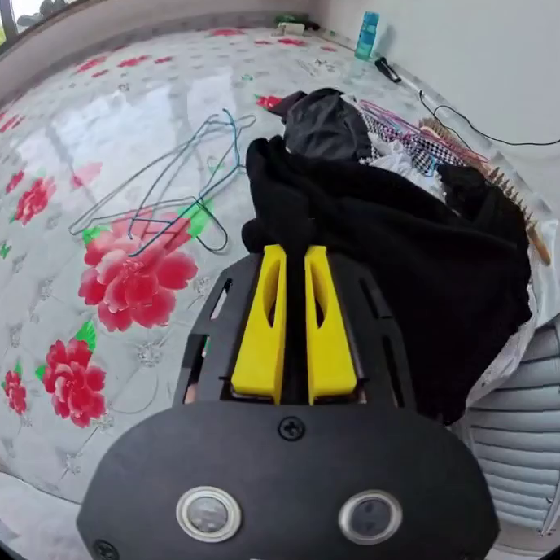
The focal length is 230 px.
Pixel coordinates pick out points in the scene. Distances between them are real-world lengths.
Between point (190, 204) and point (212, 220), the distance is 4.6 centimeters.
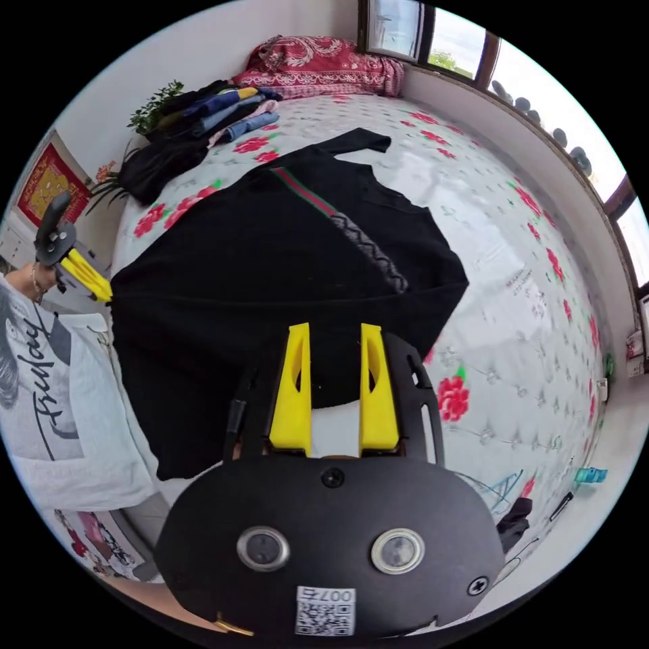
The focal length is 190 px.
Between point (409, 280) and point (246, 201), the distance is 33.4 centimeters.
